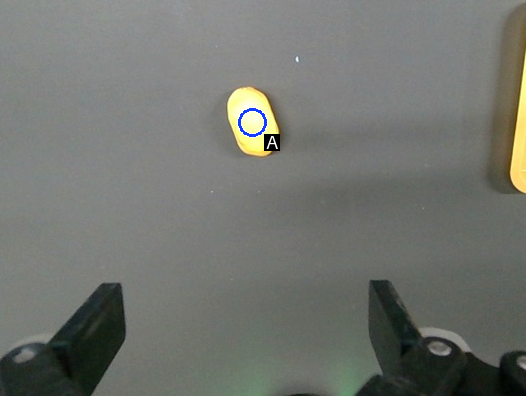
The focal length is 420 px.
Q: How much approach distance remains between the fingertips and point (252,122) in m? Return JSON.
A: {"answer_m": 0.370}
